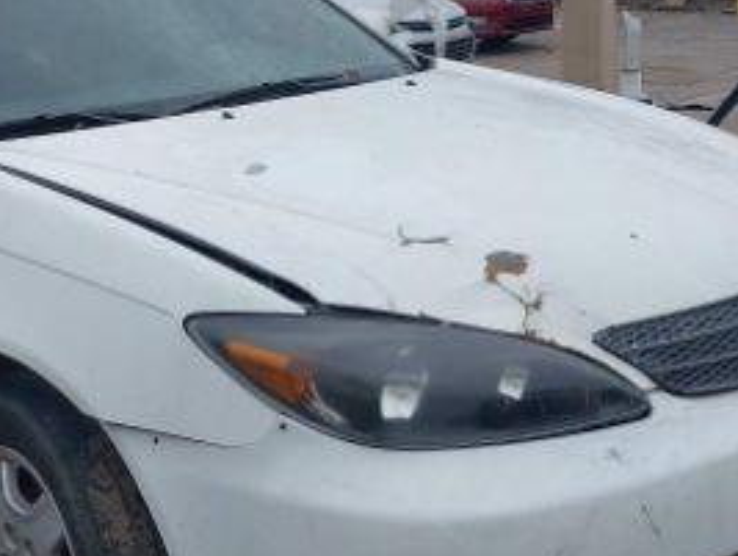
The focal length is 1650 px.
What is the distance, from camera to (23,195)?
10.1 ft

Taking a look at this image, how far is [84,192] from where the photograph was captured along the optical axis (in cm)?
307

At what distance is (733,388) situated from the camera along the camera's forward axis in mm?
2982

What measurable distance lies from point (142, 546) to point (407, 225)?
75 cm

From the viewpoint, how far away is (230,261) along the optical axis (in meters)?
2.83

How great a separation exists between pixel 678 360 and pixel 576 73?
16.0 ft

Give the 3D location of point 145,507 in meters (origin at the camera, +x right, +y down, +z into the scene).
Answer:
(-0.40, 0.41, 2.90)

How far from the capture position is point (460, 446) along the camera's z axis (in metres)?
2.69

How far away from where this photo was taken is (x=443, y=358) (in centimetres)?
272

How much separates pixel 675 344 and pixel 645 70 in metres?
12.8

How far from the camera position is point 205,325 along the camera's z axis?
108 inches

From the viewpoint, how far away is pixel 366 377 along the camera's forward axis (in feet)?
8.76

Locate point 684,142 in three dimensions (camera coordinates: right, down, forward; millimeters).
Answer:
(715, -309, 3911)

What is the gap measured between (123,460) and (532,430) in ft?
2.34

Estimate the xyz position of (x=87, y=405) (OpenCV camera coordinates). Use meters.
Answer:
(-0.49, 0.22, 2.87)

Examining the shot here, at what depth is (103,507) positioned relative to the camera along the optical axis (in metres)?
2.92
